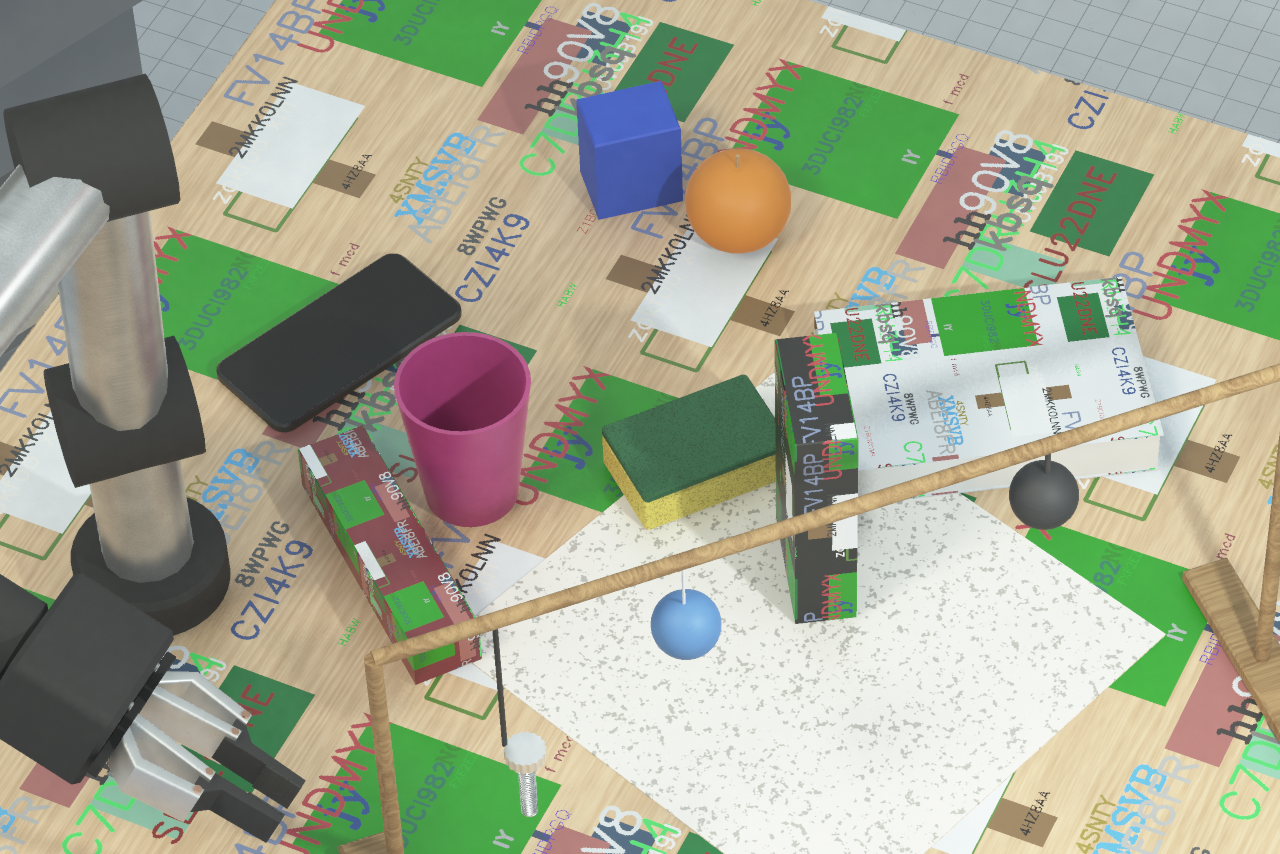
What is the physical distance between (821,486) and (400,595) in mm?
274

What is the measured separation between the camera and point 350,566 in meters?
2.914

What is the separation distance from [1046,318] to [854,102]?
0.865 feet

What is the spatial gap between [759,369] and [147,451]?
44.9cm

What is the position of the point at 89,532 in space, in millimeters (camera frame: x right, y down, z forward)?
(-343, 66, 2901)

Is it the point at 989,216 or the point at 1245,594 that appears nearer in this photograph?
the point at 1245,594

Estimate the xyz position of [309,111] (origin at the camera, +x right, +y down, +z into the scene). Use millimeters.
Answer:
(-226, -216, 3187)

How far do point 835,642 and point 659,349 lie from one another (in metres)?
0.269

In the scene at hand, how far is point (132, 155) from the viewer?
2534 mm

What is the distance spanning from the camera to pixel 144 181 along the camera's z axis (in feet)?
8.340

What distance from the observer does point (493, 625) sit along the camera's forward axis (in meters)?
2.531

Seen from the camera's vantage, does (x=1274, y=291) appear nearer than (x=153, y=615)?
No

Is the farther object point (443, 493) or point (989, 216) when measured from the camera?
point (989, 216)

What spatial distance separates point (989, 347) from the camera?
2.980 meters

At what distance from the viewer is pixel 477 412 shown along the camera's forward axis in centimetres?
295.0

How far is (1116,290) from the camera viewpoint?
9.874 ft

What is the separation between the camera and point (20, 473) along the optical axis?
9.780 feet

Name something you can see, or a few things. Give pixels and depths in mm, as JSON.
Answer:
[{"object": "box", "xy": [816, 474], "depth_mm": 2774}, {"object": "phone", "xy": [338, 342], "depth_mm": 3036}]
